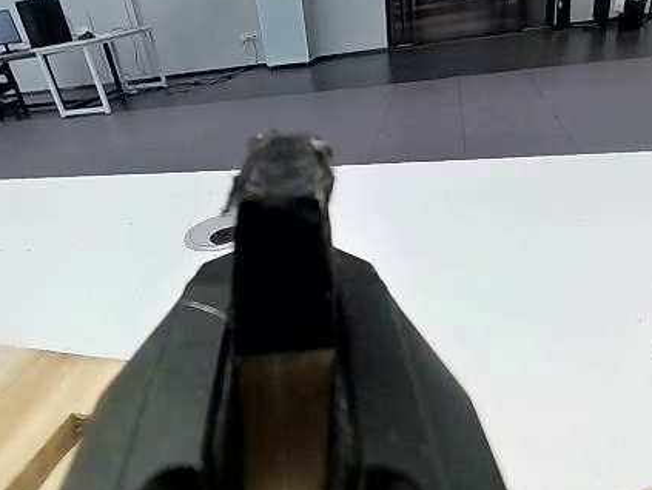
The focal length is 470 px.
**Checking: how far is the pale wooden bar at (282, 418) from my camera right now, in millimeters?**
68 mm.

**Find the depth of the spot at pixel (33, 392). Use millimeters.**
182 mm.

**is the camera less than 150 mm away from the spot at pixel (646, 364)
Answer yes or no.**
No.

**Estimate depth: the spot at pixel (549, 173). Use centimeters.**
33.8 cm.

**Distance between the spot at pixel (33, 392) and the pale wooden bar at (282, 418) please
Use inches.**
6.4 in.

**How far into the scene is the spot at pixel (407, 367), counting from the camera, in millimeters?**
65 mm.

